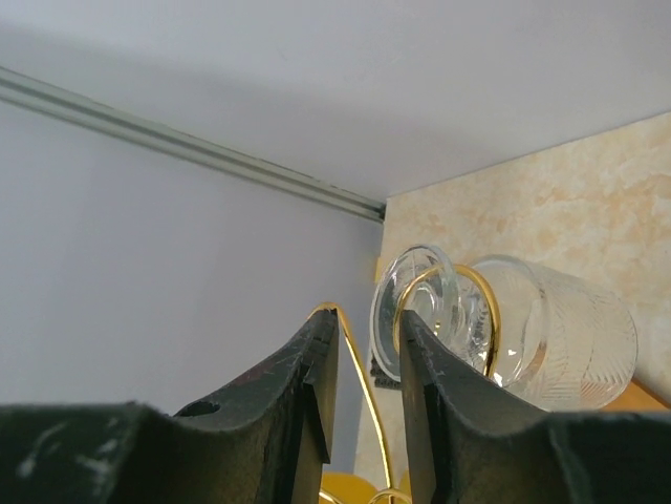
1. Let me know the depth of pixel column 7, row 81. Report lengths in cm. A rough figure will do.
58 cm
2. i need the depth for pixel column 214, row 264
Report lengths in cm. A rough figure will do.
71 cm
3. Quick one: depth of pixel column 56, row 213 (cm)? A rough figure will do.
61 cm
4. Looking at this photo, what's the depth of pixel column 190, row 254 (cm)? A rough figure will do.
69 cm
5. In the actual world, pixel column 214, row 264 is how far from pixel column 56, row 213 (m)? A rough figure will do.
0.21 m
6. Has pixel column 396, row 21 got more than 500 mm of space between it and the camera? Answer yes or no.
no
